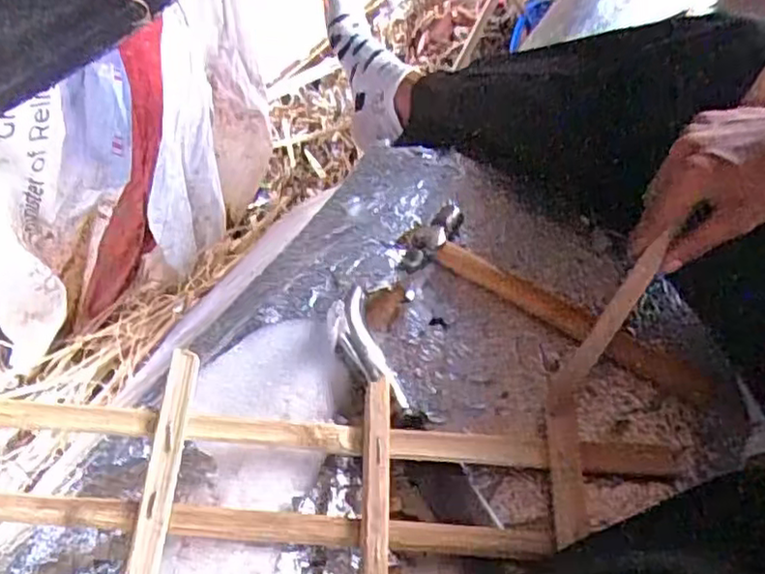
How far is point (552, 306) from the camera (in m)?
0.577
